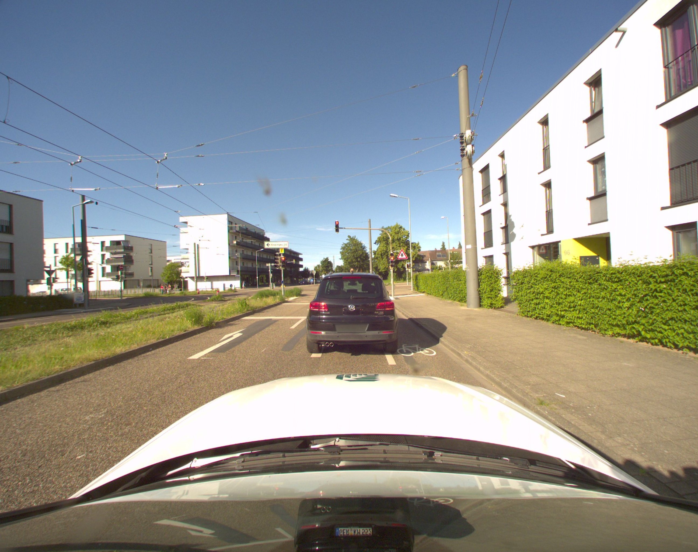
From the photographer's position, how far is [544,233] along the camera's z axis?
11.9 m

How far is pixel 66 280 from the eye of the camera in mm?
59674

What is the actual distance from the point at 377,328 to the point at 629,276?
4.87 meters

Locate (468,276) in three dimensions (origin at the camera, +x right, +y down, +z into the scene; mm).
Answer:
(4737, 64, 10770)

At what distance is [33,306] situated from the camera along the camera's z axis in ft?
59.7

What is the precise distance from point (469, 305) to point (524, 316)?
2446 millimetres

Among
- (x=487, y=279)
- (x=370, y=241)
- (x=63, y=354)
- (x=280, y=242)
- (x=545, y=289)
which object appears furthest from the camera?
(x=370, y=241)

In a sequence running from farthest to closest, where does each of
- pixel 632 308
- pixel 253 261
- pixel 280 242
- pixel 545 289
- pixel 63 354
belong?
1. pixel 253 261
2. pixel 280 242
3. pixel 545 289
4. pixel 63 354
5. pixel 632 308

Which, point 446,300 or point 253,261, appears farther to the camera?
point 253,261

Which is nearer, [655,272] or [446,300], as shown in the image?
[655,272]

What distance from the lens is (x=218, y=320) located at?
9046 mm

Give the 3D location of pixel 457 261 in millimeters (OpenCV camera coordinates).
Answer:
(23999, -2917, 60431)

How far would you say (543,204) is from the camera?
1197 centimetres

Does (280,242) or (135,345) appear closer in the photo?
(135,345)

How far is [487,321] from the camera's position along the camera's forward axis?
24.6 feet

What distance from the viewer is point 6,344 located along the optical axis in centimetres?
728

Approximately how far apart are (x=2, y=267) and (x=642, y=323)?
34977mm

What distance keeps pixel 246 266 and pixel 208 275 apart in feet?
32.8

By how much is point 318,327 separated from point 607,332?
620cm

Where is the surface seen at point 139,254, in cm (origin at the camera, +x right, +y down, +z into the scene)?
(-5174, -483, 6316)

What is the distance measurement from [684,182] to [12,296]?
33.3 metres

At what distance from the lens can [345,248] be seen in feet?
226

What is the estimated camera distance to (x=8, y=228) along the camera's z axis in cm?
2003
